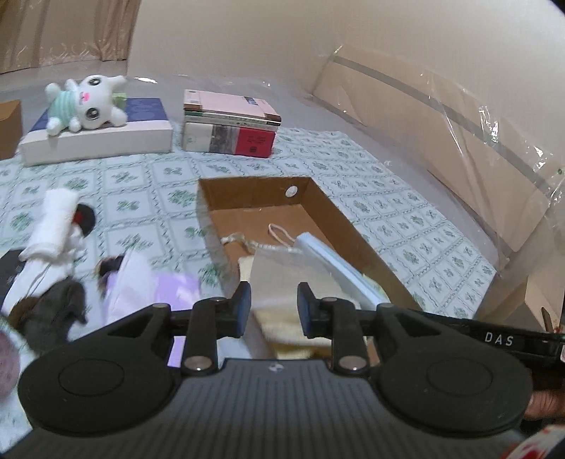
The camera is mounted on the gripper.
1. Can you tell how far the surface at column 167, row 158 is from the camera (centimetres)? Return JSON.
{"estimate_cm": 50.8}
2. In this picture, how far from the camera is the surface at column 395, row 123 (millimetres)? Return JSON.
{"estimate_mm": 1233}
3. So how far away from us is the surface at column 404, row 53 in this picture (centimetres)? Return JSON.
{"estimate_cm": 112.6}
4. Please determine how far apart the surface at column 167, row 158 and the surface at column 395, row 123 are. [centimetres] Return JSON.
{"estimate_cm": 119.7}
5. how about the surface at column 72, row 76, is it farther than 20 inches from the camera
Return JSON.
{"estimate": true}
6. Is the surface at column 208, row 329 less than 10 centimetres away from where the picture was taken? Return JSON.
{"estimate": true}
